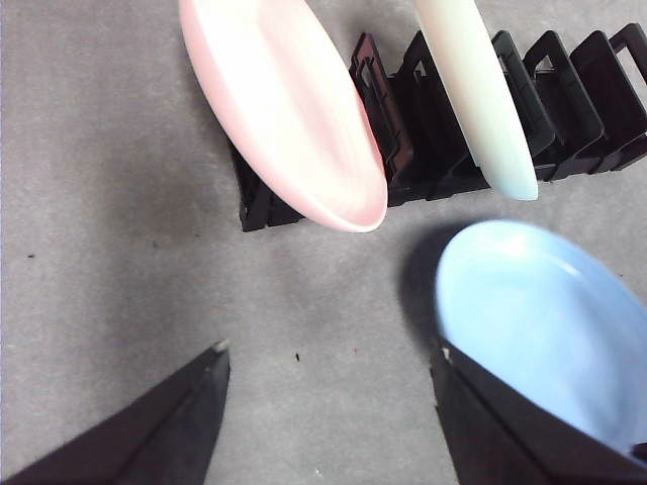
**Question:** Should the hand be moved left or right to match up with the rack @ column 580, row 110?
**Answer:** right

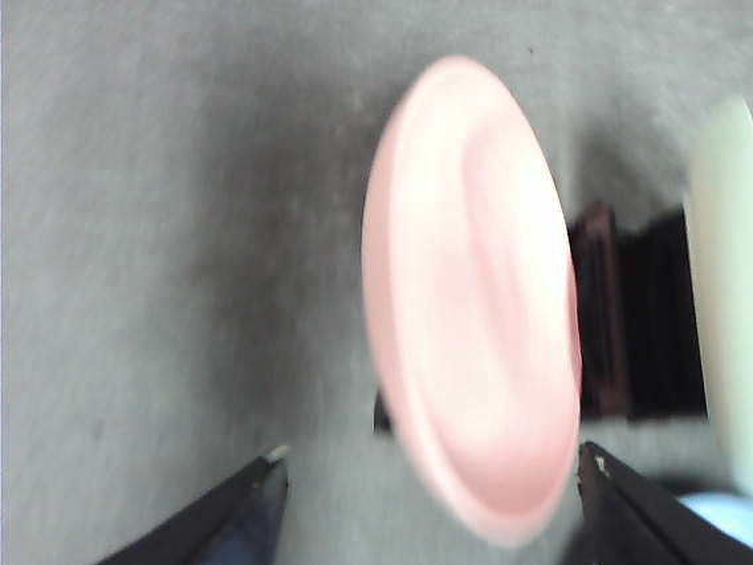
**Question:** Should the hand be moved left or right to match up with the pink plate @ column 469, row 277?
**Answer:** right

